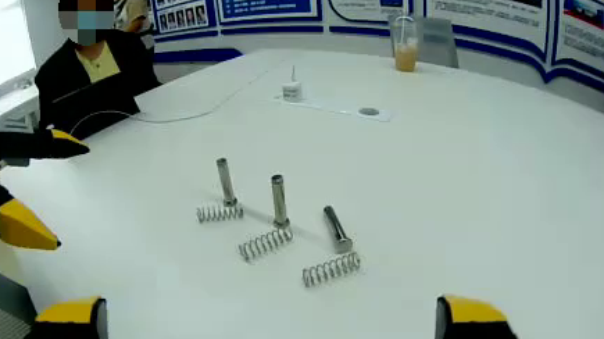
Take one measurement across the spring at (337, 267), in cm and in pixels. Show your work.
Real size ≈ 5.2 cm
Opposite edges: (303, 280), (360, 259)
Apparent size = √((360 − 303)² + (280 − 259)²) = 61 px
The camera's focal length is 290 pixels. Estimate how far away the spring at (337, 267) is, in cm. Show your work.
Distance = focal length × real size ÷ apparent size = 290 × 5.2 ÷ 61 = 24.7 cm
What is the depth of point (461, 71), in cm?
82.8
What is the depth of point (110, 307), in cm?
21.6
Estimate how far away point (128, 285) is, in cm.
24.0
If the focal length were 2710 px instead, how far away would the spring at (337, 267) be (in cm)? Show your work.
Distance = focal length × real size ÷ apparent size = 2710 × 5.2 ÷ 61 = 231.0 cm
